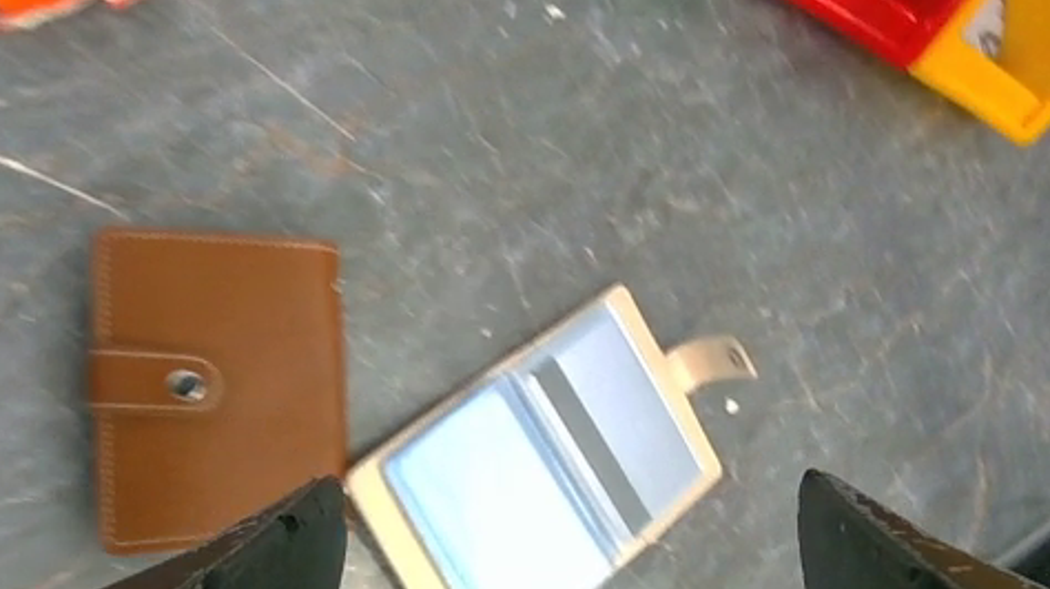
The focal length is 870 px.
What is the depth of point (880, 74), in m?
0.52
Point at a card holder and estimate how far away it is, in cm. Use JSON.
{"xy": [215, 357], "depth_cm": 28.6}
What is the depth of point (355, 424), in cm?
32.5
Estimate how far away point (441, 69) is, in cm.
36.1
